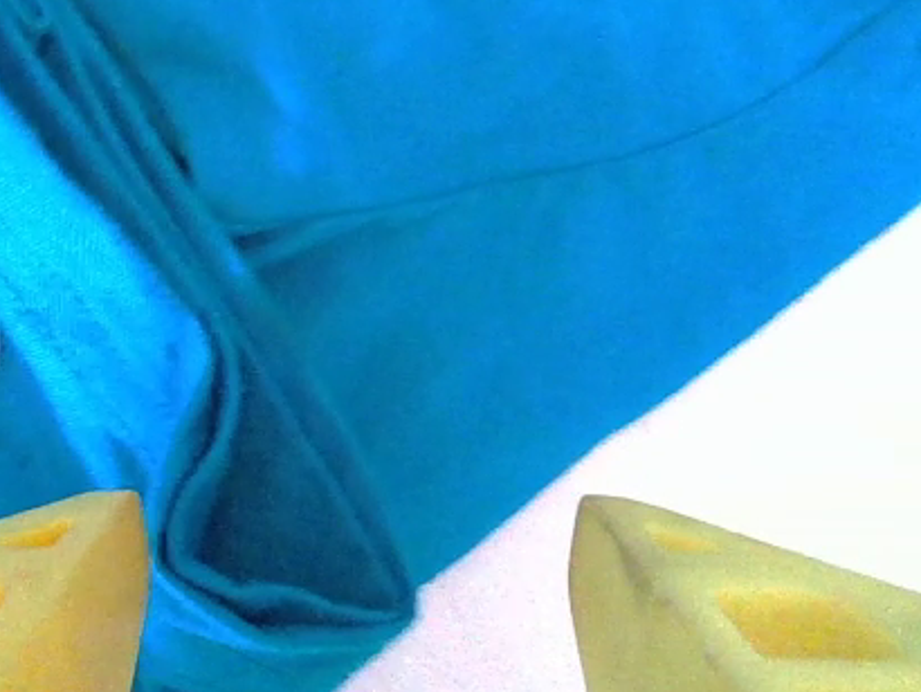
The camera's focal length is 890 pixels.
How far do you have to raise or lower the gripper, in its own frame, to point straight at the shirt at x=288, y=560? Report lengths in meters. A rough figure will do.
down 0.04
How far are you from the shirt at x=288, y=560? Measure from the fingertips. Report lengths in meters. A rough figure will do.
0.05
